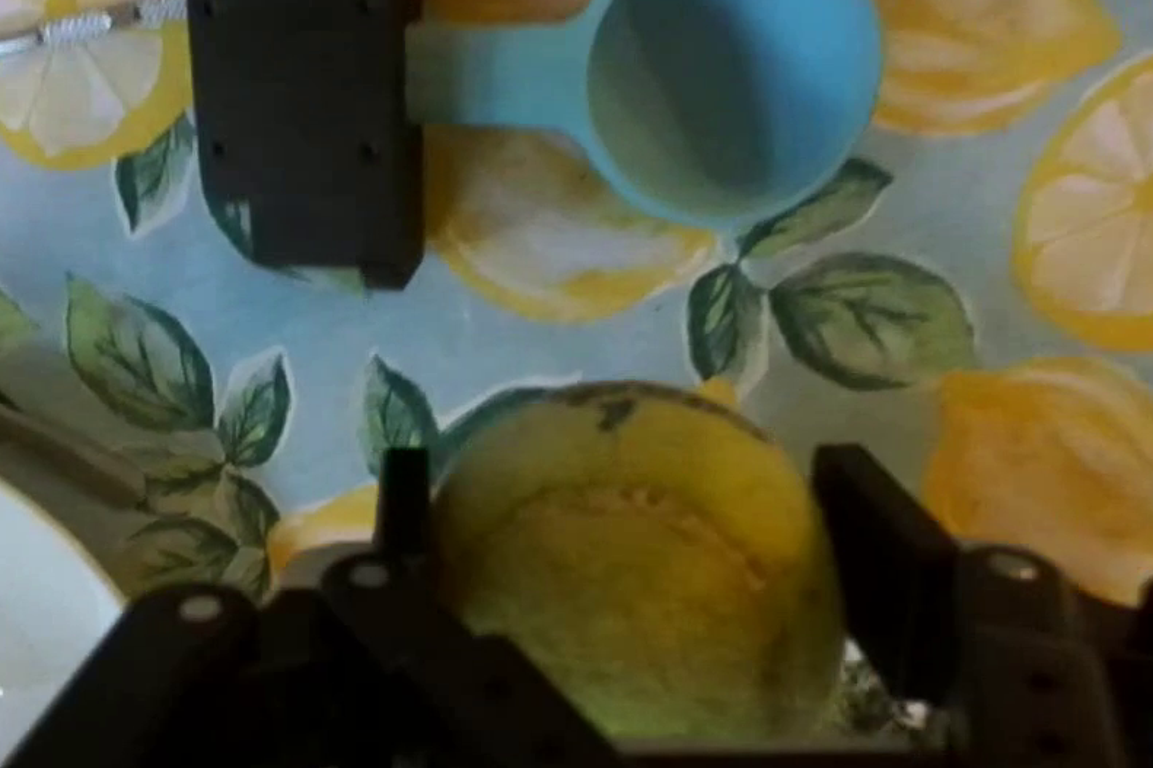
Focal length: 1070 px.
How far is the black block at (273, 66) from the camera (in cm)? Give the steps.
True size ~ 4.7 cm
Edge pixels: (192, 67), (406, 66)
Apparent size = sqrt((406 - 192)**2 + (67 - 66)**2) = 214 px
Depth = focal length * true size / apparent size = 1070 * 4.7 / 214 = 23.5 cm
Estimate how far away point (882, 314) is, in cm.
28.9
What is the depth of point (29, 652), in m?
0.316
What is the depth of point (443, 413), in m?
0.304
